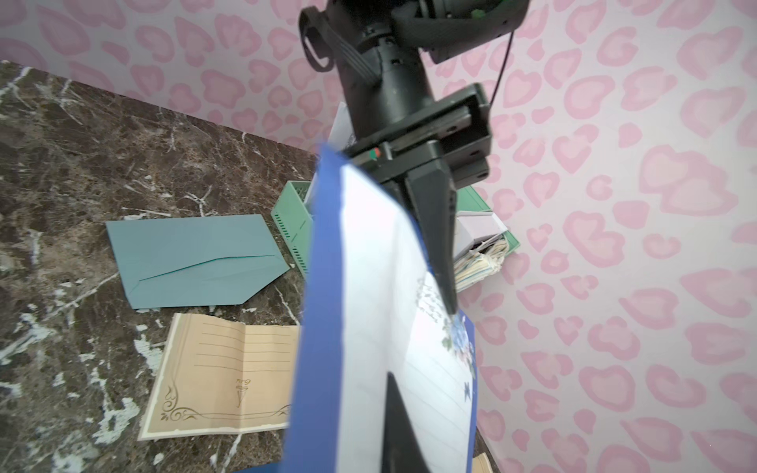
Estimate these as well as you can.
the envelope at (192,261) depth from viewpoint (millimetres):
390
required lateral move for the envelope at (192,261):
left
